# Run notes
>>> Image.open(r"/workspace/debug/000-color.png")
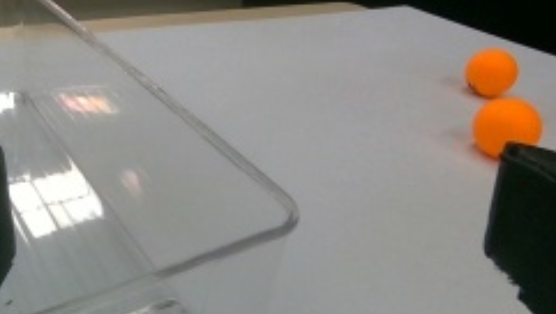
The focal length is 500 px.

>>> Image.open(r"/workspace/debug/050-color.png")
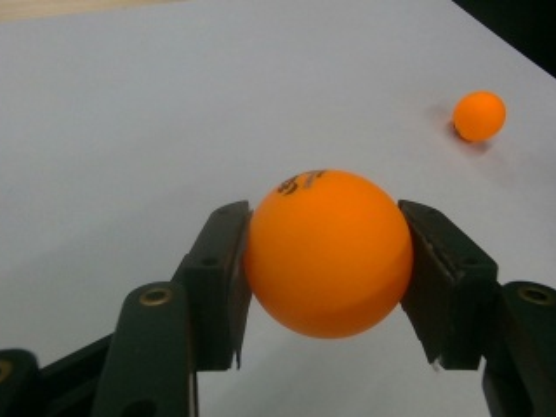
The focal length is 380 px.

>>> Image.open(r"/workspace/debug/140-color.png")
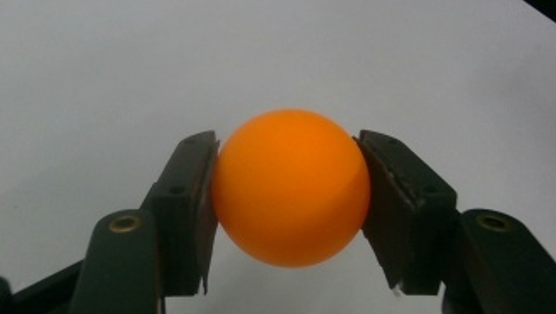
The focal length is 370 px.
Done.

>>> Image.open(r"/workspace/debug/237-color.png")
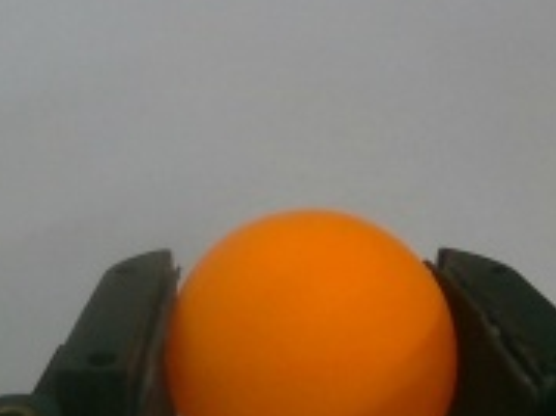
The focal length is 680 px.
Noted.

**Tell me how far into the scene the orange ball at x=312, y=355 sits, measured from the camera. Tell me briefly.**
About 0.069m from the camera.

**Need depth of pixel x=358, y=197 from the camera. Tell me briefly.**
Approximately 0.252m.

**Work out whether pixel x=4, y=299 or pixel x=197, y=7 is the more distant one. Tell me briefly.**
Pixel x=197, y=7 is deeper.

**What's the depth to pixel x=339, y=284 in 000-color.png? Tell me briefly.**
The camera is 0.227m from pixel x=339, y=284 in 000-color.png.

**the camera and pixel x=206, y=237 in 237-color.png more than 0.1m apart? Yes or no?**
yes

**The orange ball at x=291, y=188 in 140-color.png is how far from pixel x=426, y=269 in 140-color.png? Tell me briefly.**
I'd say 0.031m.

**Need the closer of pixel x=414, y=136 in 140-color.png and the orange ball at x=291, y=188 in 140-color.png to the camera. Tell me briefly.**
It looks like the orange ball at x=291, y=188 in 140-color.png is nearer.

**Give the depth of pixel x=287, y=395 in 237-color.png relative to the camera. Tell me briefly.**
Approximately 0.069m.

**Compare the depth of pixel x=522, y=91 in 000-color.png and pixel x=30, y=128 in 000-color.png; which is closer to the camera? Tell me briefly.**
Pixel x=30, y=128 in 000-color.png, by the look of it.

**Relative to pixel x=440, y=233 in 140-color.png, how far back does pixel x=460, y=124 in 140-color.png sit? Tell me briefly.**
I'd say 0.194m.

